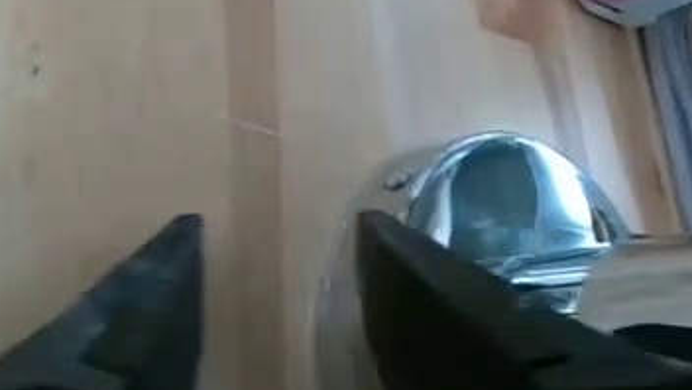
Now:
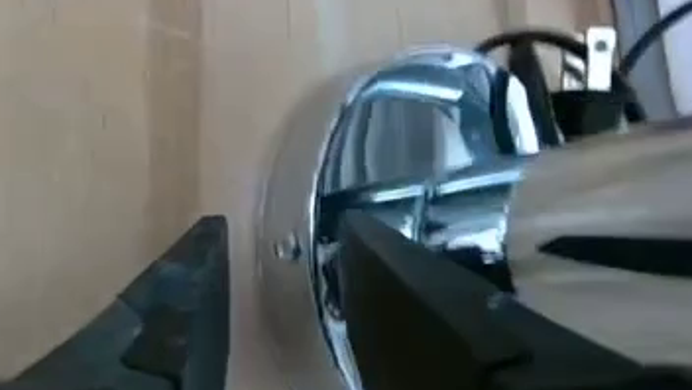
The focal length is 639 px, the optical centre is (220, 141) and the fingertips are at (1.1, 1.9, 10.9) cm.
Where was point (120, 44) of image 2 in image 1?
[202, 138]
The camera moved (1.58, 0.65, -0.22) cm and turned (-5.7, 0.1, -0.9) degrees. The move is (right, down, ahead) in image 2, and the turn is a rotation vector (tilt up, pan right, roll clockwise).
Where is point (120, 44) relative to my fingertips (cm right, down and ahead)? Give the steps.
In image 1: (202, 138)
Lens distortion: small
With the camera's turn undone = (202, 138) rotated by (5.7, -0.1, 0.9) degrees = (201, 74)
Disparity in x = 201 - 120 = 81 px
Pixels from centre = 201 - 220 = -19 px
Depth = (focal length * move right - pixels from centre * move ahead) / disparity = (639 * 1.58 - (-19) * (-0.22)) / 81 = (1009.62 - 4.18) / 81 = 1005.44 / 81 = 12.4 cm
Right of the camera = (x - centre x) * depth / focal length = (120 - 220) * 12.4 / 639 = -1.9 cm
Down from the camera = (y - centre y) * depth / focal length = (44 - 141) * 12.4 / 639 = -1.9 cm
Offset = (right, down, depth) - fingertips = (-1.9, -1.9, 12.4) - (1.1, 1.9, 10.9) = (-3.0, -3.8, 1.5) cm
Would the fingertips close on that exact spot? no
